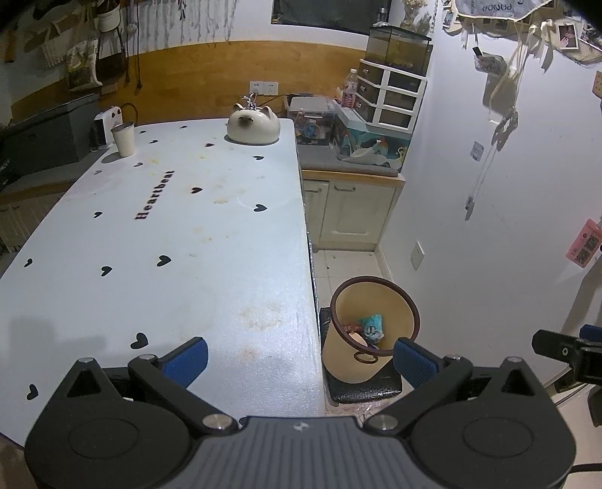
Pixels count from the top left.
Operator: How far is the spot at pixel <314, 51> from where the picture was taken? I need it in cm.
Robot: Approx. 123.7 cm
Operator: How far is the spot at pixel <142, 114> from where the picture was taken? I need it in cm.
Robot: Approx. 138.0 cm
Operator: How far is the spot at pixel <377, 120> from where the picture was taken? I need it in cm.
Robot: Approx. 107.1 cm
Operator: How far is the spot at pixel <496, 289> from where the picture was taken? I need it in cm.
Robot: Approx. 66.9 cm
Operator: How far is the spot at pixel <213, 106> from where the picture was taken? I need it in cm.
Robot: Approx. 143.2 cm
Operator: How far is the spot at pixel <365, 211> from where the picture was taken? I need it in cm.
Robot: Approx. 142.1 cm
